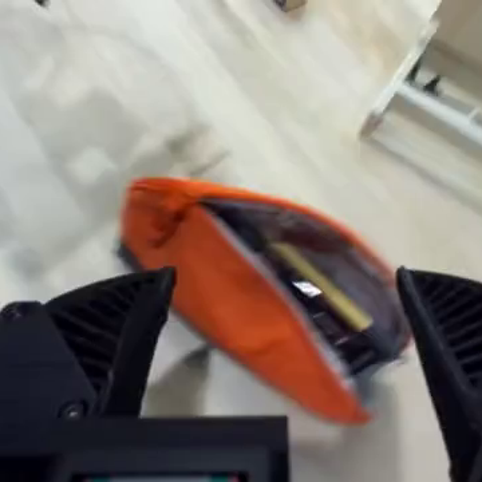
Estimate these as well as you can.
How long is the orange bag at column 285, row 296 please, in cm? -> 21.9 centimetres
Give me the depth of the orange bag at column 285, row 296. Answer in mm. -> 311 millimetres
